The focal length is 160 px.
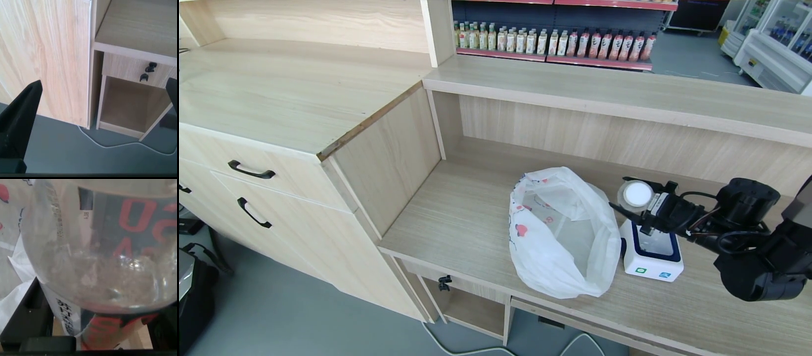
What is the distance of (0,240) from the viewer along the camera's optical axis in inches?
8.19

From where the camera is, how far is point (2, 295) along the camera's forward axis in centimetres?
17.3

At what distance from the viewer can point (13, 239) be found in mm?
223

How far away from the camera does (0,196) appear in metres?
0.239

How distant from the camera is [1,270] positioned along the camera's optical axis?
18.9 centimetres

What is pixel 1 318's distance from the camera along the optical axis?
0.122 meters

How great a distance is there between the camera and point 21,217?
0.254 m

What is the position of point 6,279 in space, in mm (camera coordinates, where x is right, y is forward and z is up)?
(-99, 187, -14)

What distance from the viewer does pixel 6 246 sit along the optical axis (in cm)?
21.0

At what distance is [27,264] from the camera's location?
0.699ft

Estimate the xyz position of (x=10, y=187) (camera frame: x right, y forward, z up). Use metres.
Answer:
(-0.126, 0.247, 0.128)
